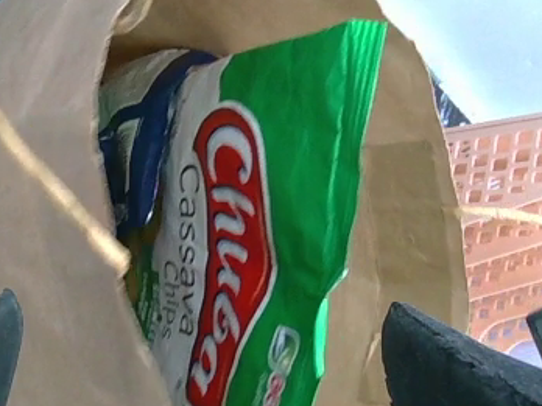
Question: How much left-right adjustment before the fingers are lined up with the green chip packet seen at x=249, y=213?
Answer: right by 1.9 cm

